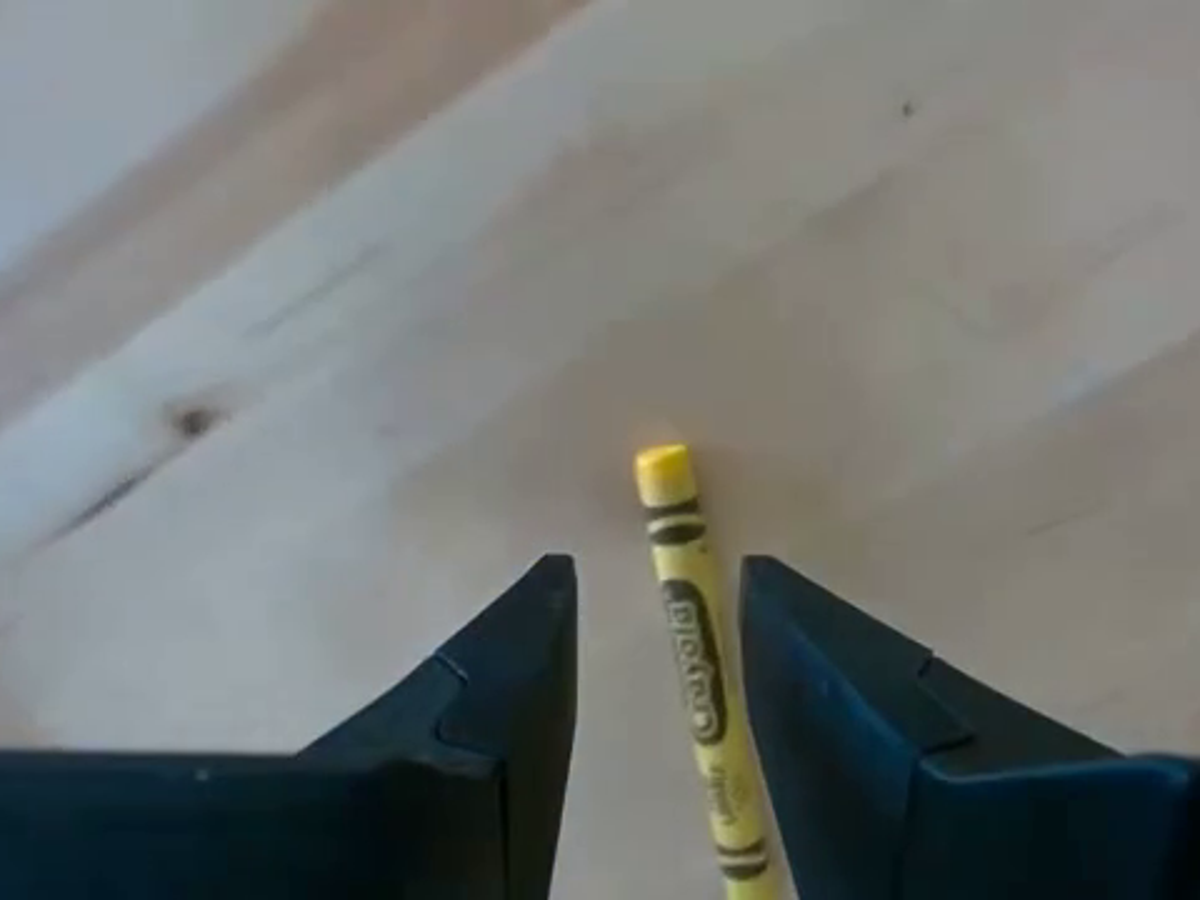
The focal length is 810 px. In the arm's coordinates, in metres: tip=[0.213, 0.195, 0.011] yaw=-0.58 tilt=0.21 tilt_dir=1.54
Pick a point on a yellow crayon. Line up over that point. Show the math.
Yellow crayon: pixel (668, 486)
Going straight down, the gripper lands at: (670, 553)
Offset right in the picture ≈ 0.000 m
Offset up in the picture ≈ 0.011 m
Picture right, in the arm's axes = (cos(yaw), sin(yaw)) = (cos(-0.58), sin(-0.58)) = (0.836, -0.548)
Picture up, in the arm's axes = (-sin(yaw), cos(yaw)) = (0.548, 0.836)
Move = offset right · picture right + offset up · picture up = 0.000 · (0.836, -0.548) + 0.011 · (0.548, 0.836) = (0.006, 0.009) m
Goal = tip + move = (0.213, 0.195) + (0.006, 0.009) = (0.219, 0.204) m
Length of the move = √(0.006² + 0.009²) = 0.011 m
Lined up already (within 0.02 m)? 0.011 < 0.02, so yes
